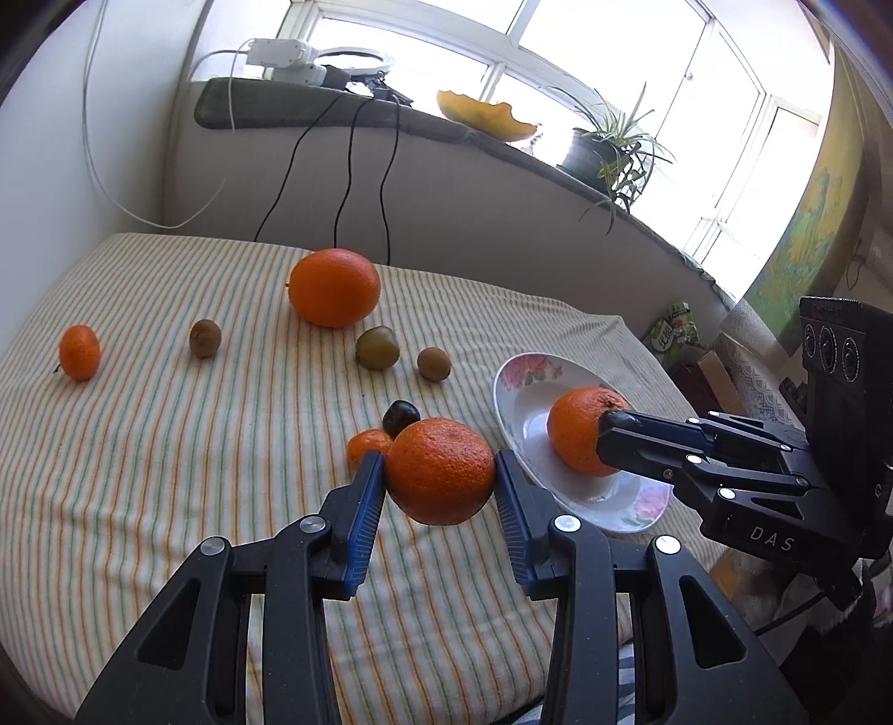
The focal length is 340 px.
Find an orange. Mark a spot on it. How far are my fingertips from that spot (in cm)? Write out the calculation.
Where the fingertips would meet: pixel (439, 459), depth: about 13.1 cm
Orange: pixel (440, 472), depth: about 9.2 cm
Ahead = object depth - fingertip depth = 9.2 - 13.1 = -3.9 cm
Right of the fingertips: about 0.0 cm
Down from the fingertips: about -0.7 cm
Straight-line distance = sqrt(ahead^2 + right^2 + down^2) = sqrt((-3.9)^2 + 0.0^2 + (-0.7)^2) = 4.0 cm
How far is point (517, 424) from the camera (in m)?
0.247
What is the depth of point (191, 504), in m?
0.130
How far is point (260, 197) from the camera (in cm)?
40.7
